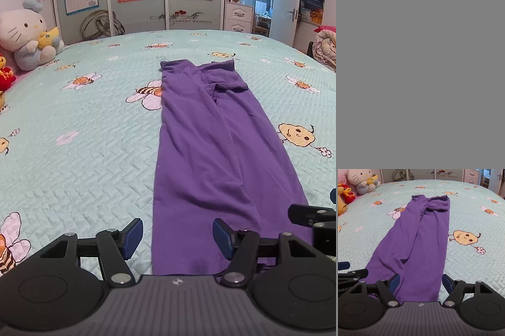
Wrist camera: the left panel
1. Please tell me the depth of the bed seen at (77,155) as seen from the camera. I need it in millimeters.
313
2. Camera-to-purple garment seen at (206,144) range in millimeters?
304
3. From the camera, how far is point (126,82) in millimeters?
515
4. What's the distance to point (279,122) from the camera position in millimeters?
356
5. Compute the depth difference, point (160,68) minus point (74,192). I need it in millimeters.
328
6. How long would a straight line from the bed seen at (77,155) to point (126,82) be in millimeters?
307
